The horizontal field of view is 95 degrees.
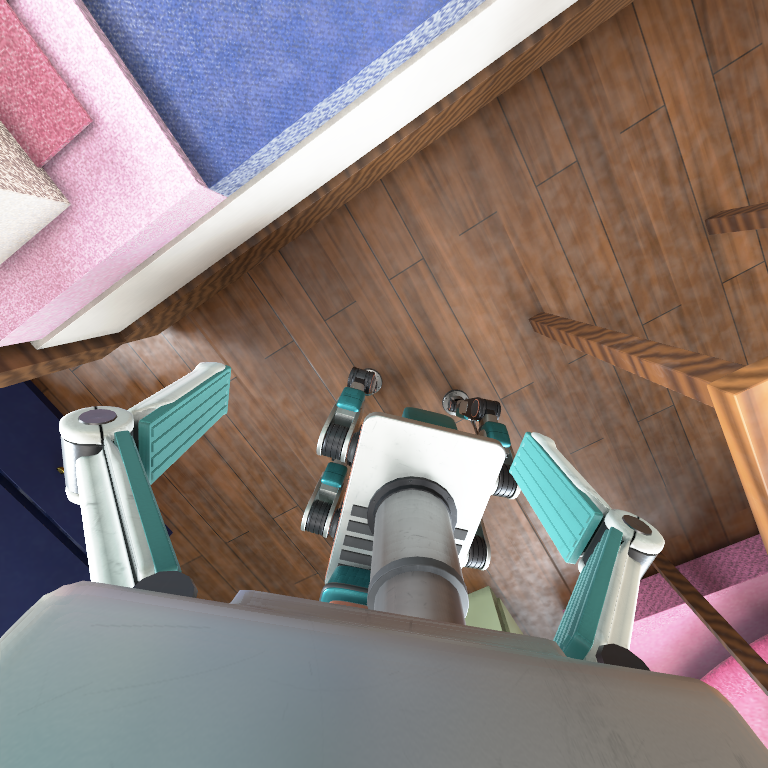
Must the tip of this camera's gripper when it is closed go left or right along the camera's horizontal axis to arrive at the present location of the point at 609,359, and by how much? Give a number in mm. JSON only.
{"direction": "right", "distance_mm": 493}

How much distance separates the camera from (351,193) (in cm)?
98.7

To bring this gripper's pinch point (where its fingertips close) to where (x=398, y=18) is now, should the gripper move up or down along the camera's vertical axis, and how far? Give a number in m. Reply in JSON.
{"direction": "up", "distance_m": 0.554}

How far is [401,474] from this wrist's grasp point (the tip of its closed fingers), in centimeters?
59.1

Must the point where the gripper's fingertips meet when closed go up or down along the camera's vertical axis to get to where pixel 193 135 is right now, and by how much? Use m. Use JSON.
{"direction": "up", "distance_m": 0.421}

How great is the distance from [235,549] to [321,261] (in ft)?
4.138

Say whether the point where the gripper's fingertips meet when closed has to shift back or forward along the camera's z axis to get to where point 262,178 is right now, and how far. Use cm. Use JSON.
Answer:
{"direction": "forward", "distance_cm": 47.0}

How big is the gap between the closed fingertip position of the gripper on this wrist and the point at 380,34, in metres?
0.638

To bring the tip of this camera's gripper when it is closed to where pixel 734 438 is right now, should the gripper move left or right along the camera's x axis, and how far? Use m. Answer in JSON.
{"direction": "right", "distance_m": 0.456}

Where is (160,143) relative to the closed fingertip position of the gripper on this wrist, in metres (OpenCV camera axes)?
(-0.346, -0.393, 0.371)

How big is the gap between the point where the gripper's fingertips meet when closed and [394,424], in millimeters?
533

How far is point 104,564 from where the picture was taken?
70 mm

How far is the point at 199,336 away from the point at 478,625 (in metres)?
1.548

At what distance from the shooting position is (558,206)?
1.066 meters

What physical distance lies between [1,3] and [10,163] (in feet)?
0.696

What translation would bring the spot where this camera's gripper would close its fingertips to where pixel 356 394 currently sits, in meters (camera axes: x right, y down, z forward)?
(-0.067, 0.008, 0.707)

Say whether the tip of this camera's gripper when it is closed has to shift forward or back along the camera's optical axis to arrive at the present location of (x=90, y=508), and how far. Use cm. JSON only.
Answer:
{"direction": "back", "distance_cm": 9.0}

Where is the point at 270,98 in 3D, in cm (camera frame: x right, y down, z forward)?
(-17.8, -44.7, 54.5)

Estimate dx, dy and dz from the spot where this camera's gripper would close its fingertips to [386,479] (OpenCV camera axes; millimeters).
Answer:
(8, 185, 568)

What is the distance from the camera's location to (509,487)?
31.56 inches
